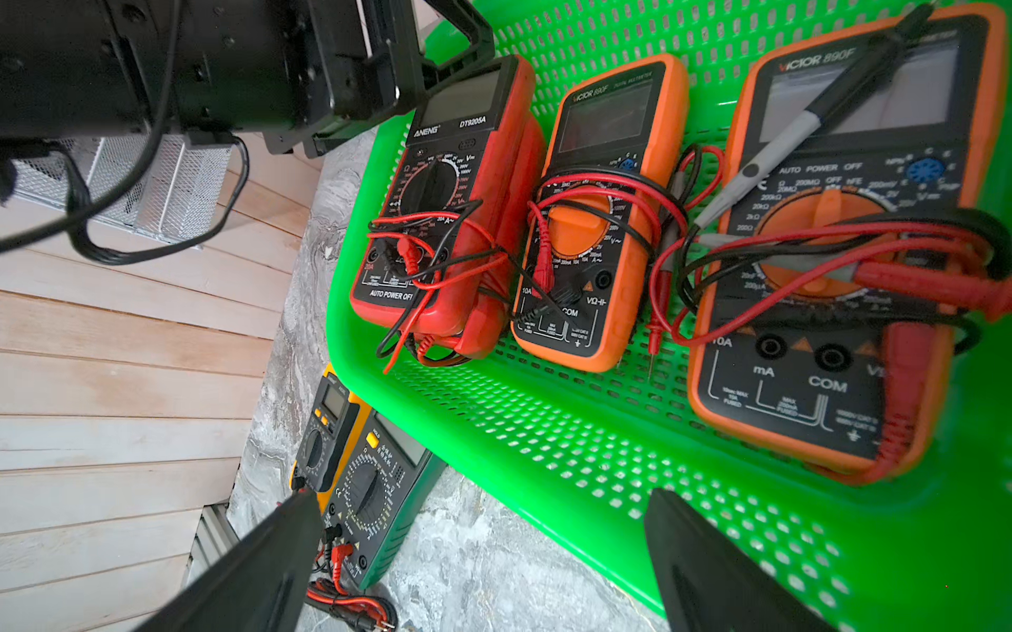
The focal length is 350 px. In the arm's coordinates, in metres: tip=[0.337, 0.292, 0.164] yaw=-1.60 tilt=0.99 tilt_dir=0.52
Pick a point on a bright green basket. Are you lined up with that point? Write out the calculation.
Bright green basket: at (894, 556)
Spot straight below the gripper: (580, 491)
Offset right in the image: about 0.089 m
Offset up in the image: about -0.017 m
Image right, in the arm's axes = (cos(yaw), sin(yaw)) = (cos(-1.60), sin(-1.60)) = (-0.029, -1.000)
Image up, in the arm's axes = (-sin(yaw), cos(yaw)) = (1.000, -0.029)
Move = offset right * image right + offset up * image up = 0.089 * (-0.029, -1.000) + (-0.017) * (1.000, -0.029) = (-0.020, -0.089) m
New position = tip + move = (0.337, 0.292) + (-0.020, -0.089) = (0.317, 0.203) m
Length of the move = sqrt((-0.020)^2 + (-0.089)^2) = 0.091 m
Lined up (within 0.02 m)? 0.091 >= 0.02, so no
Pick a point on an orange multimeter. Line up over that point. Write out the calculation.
Orange multimeter: at (785, 383)
Spot straight below the gripper: (580, 491)
Offset right in the image: about 0.071 m
Offset up in the image: about 0.039 m
Image right, in the arm's axes = (cos(yaw), sin(yaw)) = (cos(-1.60), sin(-1.60)) = (-0.029, -1.000)
Image up, in the arm's axes = (-sin(yaw), cos(yaw)) = (1.000, -0.029)
Move = offset right * image right + offset up * image up = 0.071 * (-0.029, -1.000) + 0.039 * (1.000, -0.029) = (0.037, -0.072) m
New position = tip + move = (0.337, 0.292) + (0.037, -0.072) = (0.374, 0.220) m
Length of the move = sqrt(0.037^2 + (-0.072)^2) = 0.081 m
Lined up to begin with (within 0.02 m)? 0.081 >= 0.02, so no
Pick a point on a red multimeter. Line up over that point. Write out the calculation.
Red multimeter: at (472, 156)
Spot straight below the gripper: (580, 491)
Offset right in the image: about -0.053 m
Offset up in the image: about 0.173 m
Image right, in the arm's axes = (cos(yaw), sin(yaw)) = (cos(-1.60), sin(-1.60)) = (-0.029, -1.000)
Image up, in the arm's axes = (-sin(yaw), cos(yaw)) = (1.000, -0.029)
Move = offset right * image right + offset up * image up = -0.053 * (-0.029, -1.000) + 0.173 * (1.000, -0.029) = (0.175, 0.048) m
New position = tip + move = (0.337, 0.292) + (0.175, 0.048) = (0.512, 0.340) m
Length of the move = sqrt(0.175^2 + 0.048^2) = 0.181 m
Lined up to begin with (within 0.02 m)? 0.181 >= 0.02, so no
